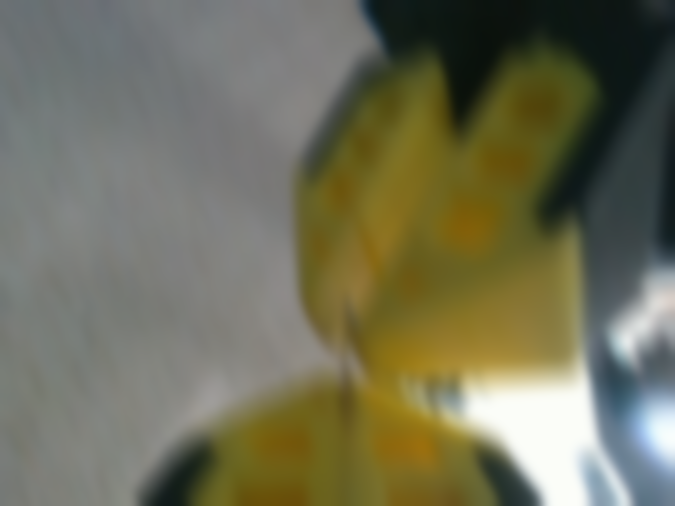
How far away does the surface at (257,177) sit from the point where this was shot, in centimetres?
The camera is 31.5 cm from the surface at (257,177).
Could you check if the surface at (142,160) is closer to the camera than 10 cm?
no
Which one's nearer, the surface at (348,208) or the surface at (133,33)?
The surface at (348,208) sits closer.
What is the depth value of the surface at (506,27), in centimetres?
About 9.4 cm from the camera.
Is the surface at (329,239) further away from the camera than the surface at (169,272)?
no
